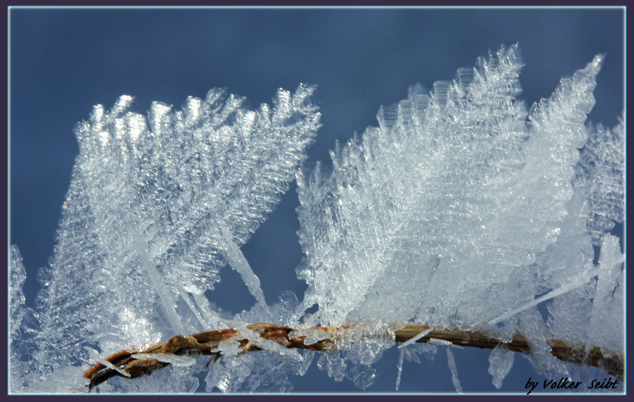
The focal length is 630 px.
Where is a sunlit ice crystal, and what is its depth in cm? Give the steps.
Location: (161, 218)
Edge pixels: (32, 363), (301, 86)
Size in pixels = sqrt((301 - 32)^2 + (363 - 86)^2) = 386 px
Physical size ≈ 2.7 cm
Distance = focal length * physical size / size in pixels = 630 * 2.7 / 386 = 4.4 cm
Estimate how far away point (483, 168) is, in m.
0.04
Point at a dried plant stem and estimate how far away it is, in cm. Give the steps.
Location: (297, 342)
Edge pixels: (87, 373), (620, 354)
Size in pixels = sqrt((620 - 87)^2 + (373 - 354)^2) = 533 px
Physical size ≈ 3.5 cm
Distance = focal length * physical size / size in pixels = 630 * 3.5 / 533 = 4.1 cm
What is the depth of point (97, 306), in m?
0.04
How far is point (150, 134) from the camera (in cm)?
4.5
